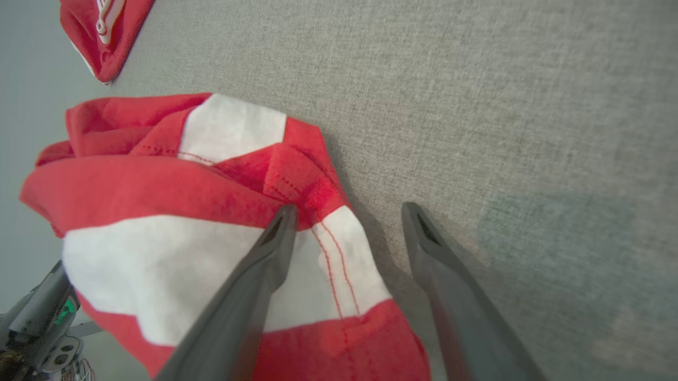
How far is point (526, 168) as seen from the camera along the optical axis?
8.6 cm

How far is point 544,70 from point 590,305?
77mm

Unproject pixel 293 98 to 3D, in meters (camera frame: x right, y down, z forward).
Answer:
(-0.025, -0.049, 0.142)

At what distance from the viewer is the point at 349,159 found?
12.1 cm

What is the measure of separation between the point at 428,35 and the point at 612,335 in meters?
0.12

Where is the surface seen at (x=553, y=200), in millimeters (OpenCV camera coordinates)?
(69, 4, 82)

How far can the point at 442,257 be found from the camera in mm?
77

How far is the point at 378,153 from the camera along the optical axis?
0.11 m

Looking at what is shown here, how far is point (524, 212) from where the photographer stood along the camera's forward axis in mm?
86

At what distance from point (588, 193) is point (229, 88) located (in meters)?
0.19

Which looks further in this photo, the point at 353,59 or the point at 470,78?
the point at 353,59

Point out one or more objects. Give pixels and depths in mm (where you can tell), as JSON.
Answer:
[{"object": "jersey", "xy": [100, 32], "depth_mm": 262}, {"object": "garment", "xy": [185, 200]}]

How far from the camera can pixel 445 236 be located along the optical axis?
0.10 meters

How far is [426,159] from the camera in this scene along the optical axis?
0.10 meters

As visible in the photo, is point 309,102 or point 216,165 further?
point 309,102

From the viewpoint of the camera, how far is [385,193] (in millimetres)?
111

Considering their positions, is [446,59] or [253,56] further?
[253,56]
